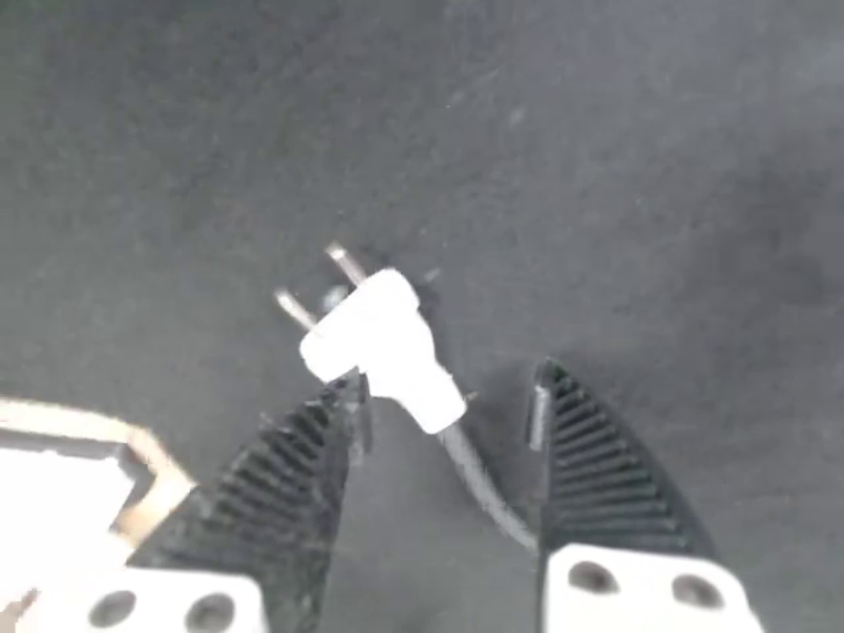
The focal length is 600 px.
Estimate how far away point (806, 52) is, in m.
0.104
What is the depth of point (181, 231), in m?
0.121
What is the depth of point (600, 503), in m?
0.090
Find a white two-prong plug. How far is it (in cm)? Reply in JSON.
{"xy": [356, 342], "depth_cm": 12.0}
